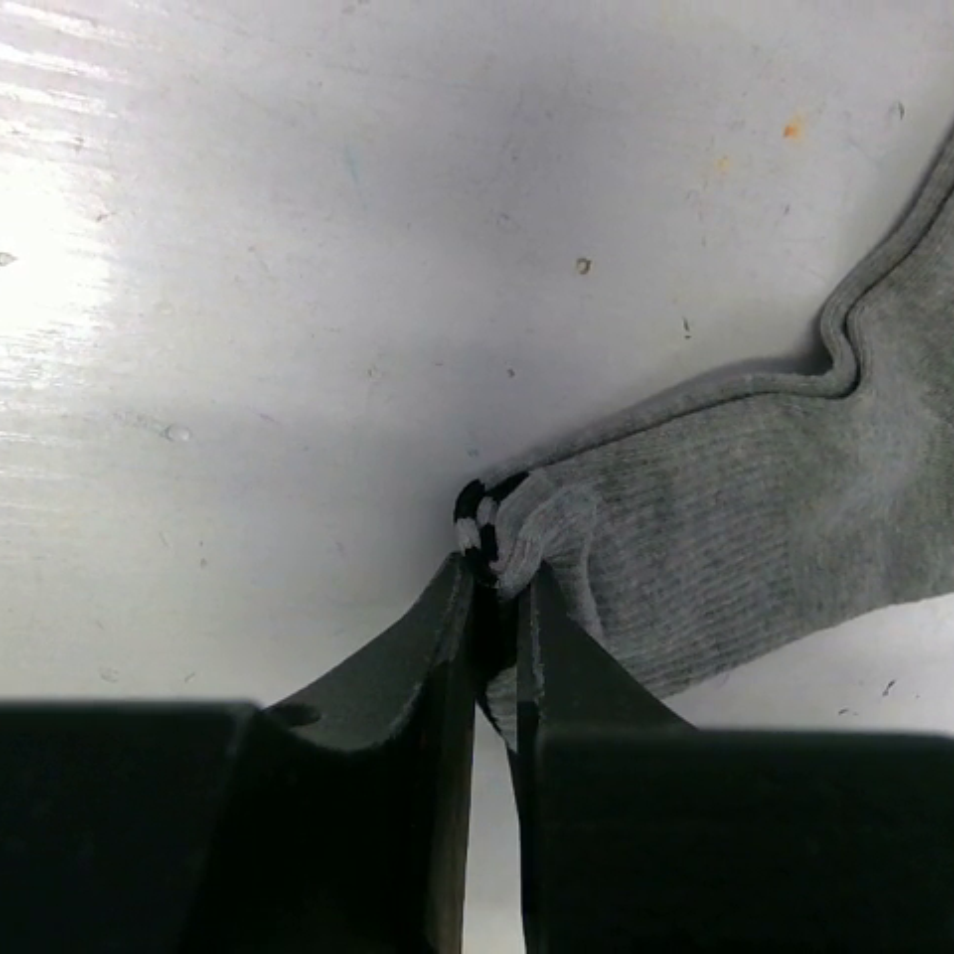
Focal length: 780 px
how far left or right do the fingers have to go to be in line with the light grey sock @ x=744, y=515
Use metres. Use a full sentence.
The lateral shift required before the jaws line up with the light grey sock @ x=744, y=515 is 0.052 m right.
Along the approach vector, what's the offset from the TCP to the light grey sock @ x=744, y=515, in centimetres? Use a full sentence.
In the pointing direction, the distance still to close between the jaws and the light grey sock @ x=744, y=515 is 2.4 cm.
